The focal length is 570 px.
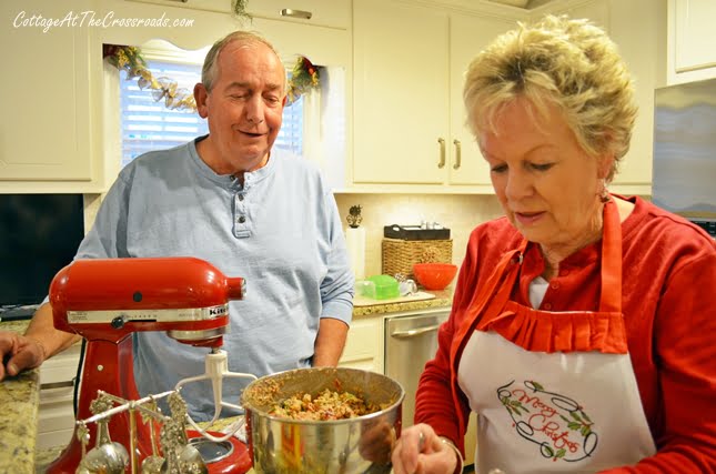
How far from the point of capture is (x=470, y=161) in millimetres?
3422

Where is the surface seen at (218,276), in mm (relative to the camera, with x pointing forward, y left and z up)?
(896, 220, -63)

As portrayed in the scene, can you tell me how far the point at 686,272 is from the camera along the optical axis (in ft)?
2.89

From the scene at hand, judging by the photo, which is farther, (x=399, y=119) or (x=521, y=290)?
(x=399, y=119)

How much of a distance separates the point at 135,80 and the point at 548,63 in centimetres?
247

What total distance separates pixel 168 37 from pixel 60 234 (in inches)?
41.2

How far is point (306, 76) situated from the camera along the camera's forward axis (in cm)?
314

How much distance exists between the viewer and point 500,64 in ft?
3.12

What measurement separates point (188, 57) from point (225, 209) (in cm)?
183

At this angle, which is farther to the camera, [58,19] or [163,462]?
[58,19]

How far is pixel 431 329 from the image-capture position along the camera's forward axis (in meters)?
2.97

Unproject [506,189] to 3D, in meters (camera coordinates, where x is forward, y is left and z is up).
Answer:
(0.97, -0.25, 0.08)

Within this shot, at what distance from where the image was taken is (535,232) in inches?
39.2

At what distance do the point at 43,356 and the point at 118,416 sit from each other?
1.32 feet

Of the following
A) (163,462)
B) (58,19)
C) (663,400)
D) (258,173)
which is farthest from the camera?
(58,19)

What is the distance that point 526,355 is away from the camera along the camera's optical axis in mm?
1012

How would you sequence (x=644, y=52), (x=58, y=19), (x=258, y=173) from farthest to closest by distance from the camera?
(x=644, y=52) → (x=58, y=19) → (x=258, y=173)

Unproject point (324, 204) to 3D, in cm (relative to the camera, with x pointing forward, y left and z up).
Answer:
(159, 9, 9)

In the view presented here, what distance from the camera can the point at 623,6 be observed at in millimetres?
3039

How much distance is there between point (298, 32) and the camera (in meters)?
2.83

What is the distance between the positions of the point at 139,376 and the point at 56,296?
0.58m

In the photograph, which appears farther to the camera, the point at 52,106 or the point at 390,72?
the point at 390,72

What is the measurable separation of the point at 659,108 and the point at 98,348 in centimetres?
256
